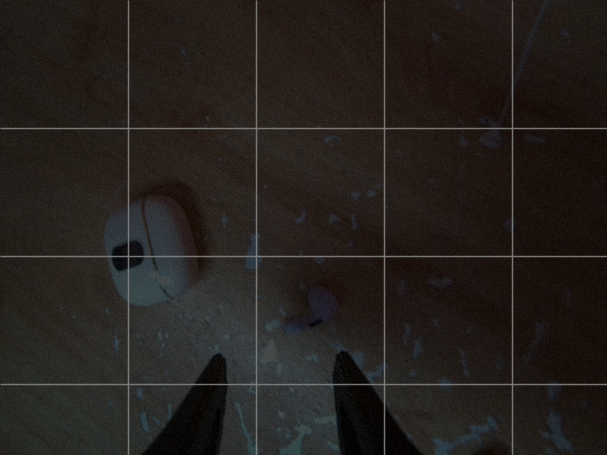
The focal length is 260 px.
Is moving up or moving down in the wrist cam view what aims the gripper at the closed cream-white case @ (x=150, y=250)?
Up.
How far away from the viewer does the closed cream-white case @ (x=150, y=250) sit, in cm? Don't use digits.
Thirteen centimetres.
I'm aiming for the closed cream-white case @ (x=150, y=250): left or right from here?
Left.
